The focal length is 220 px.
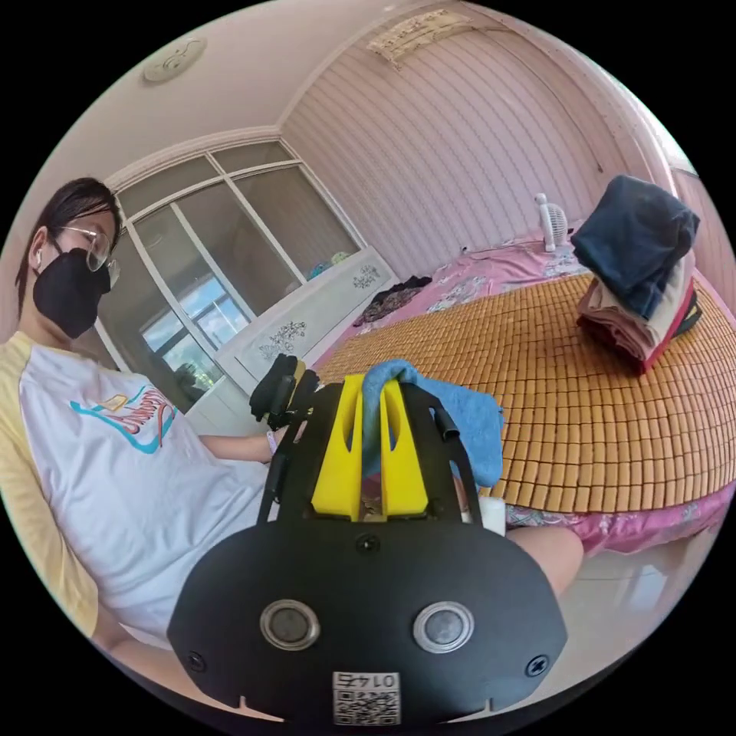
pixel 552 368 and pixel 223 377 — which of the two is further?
pixel 223 377

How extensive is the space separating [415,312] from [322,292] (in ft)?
2.802

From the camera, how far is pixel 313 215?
181.3cm

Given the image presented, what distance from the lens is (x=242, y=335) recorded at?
1299mm

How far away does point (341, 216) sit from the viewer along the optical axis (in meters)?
1.881

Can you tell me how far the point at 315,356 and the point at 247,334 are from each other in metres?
0.520

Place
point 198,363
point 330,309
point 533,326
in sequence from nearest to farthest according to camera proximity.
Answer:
1. point 533,326
2. point 198,363
3. point 330,309

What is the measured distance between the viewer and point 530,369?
0.416 meters

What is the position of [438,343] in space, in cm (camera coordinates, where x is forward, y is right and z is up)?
(77.2, 25.5, 12.4)

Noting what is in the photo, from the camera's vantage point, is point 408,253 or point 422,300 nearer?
point 422,300

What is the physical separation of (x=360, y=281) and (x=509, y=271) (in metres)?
1.327

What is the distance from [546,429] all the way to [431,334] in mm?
627

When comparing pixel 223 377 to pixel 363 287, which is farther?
pixel 363 287

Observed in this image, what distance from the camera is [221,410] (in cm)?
130.7

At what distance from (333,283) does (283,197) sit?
1140 mm

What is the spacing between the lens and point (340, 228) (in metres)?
1.965

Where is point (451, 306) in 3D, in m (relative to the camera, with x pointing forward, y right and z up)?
(0.973, 0.393, 0.341)

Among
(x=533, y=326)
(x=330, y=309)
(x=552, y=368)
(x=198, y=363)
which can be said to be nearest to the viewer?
(x=552, y=368)

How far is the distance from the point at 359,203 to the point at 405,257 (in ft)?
2.380

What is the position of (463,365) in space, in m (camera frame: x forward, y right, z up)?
(0.591, 0.271, 0.032)

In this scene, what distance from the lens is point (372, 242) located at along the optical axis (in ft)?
6.584

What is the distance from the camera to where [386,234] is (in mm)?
1859

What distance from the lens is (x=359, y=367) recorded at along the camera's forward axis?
1018 mm
